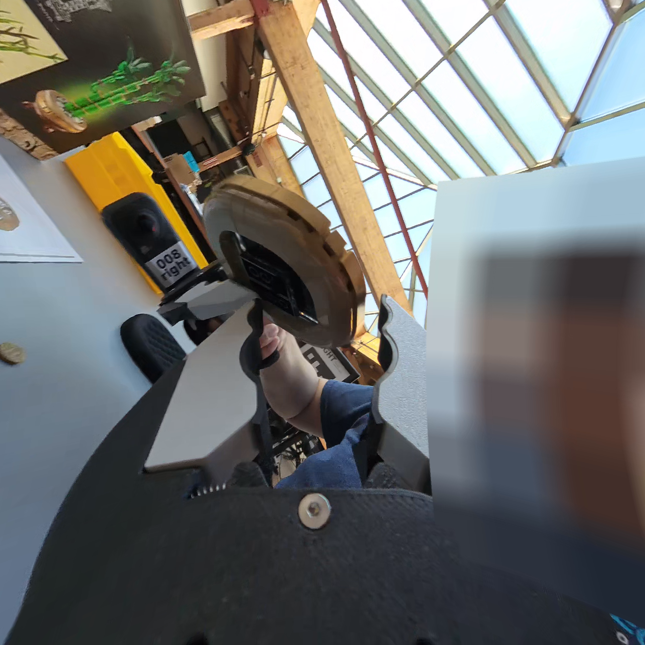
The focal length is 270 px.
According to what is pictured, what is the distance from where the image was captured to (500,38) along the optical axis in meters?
3.55

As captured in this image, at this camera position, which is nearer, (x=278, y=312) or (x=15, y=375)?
(x=278, y=312)

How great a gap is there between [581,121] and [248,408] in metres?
5.89

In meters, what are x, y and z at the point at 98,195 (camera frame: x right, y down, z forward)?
(-0.404, -0.229, 0.489)

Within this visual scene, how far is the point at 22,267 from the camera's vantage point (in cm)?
24.3

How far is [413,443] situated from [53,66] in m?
0.50

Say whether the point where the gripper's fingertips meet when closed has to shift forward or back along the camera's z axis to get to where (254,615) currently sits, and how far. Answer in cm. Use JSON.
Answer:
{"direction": "back", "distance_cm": 11.4}

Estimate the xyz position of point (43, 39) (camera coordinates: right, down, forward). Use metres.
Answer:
(-0.281, -0.285, 0.273)

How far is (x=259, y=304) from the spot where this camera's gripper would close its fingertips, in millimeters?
38

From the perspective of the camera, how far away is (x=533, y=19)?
322.4cm

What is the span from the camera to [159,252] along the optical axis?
0.25 meters

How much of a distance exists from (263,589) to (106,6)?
1.579ft

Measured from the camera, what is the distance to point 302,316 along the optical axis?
0.15 metres

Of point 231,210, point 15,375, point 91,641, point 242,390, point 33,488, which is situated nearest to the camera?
point 91,641

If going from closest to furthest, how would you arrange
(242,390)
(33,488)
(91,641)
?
1. (91,641)
2. (242,390)
3. (33,488)

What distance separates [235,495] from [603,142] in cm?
563.8

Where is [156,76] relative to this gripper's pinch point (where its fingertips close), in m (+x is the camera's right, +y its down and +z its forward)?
(-0.223, -0.317, 0.212)

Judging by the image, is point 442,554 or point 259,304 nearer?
point 442,554

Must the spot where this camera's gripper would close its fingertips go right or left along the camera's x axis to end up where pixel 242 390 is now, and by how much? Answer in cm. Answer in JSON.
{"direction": "left", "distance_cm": 2.3}

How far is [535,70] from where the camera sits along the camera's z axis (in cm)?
357.0

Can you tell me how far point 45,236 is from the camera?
0.985 feet

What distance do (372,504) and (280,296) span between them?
10.9 cm

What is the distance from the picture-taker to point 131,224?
0.23 m

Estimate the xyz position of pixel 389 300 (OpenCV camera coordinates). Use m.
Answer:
(0.031, -0.010, 0.126)

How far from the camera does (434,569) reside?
4.3 centimetres

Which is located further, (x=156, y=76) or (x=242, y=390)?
(x=156, y=76)

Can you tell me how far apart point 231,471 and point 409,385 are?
0.05 meters
